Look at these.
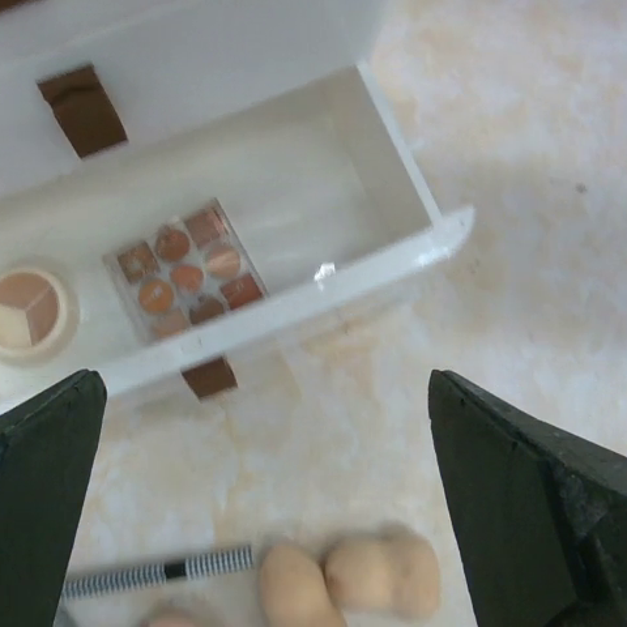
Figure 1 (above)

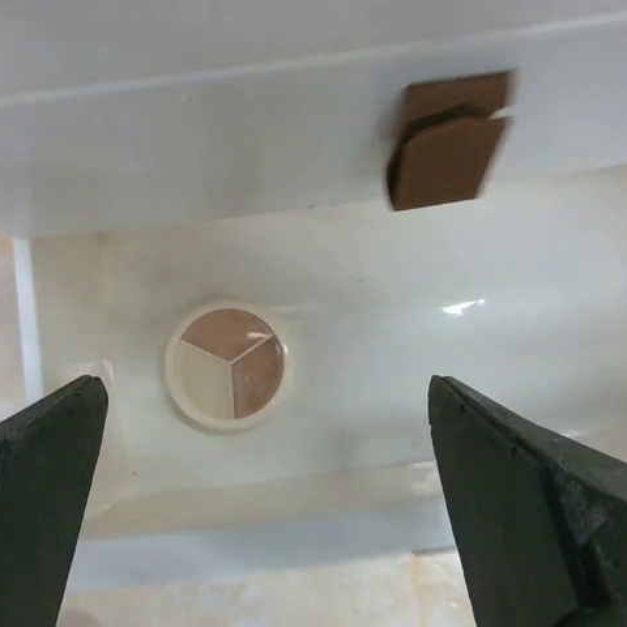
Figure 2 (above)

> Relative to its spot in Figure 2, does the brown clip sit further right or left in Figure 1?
left
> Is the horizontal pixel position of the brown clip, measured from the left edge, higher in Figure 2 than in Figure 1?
yes
